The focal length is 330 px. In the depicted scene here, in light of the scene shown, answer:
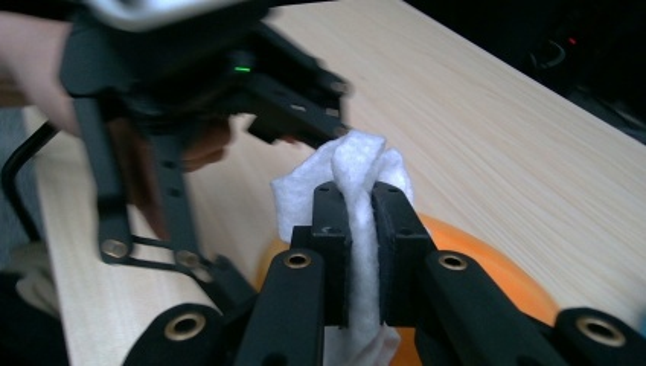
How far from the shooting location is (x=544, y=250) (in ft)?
0.903

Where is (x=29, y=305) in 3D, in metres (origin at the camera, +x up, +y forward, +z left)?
(-0.100, 0.269, 0.239)

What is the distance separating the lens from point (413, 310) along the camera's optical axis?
0.240ft

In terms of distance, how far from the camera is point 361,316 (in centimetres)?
8.0

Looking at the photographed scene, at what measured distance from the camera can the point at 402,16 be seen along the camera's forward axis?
59.0 centimetres

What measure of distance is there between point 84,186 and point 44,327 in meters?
0.112

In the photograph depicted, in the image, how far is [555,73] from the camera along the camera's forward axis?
158.8 cm

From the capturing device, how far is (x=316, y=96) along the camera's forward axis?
0.156 metres

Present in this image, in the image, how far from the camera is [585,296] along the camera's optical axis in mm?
251

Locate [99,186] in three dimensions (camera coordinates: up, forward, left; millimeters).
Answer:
(-1, 107, 73)

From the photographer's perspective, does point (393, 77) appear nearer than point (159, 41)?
No

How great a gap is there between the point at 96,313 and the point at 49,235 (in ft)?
0.238

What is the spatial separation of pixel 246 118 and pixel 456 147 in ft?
0.731

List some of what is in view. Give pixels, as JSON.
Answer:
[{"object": "folded white wipe", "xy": [358, 163]}]

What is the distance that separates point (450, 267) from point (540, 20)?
5.551 ft

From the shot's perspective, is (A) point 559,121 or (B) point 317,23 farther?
(B) point 317,23

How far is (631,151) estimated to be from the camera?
0.397 meters

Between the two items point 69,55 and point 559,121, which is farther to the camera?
point 559,121
